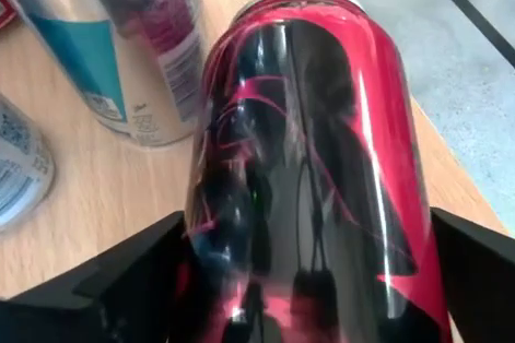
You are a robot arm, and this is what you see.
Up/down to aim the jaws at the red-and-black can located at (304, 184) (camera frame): up
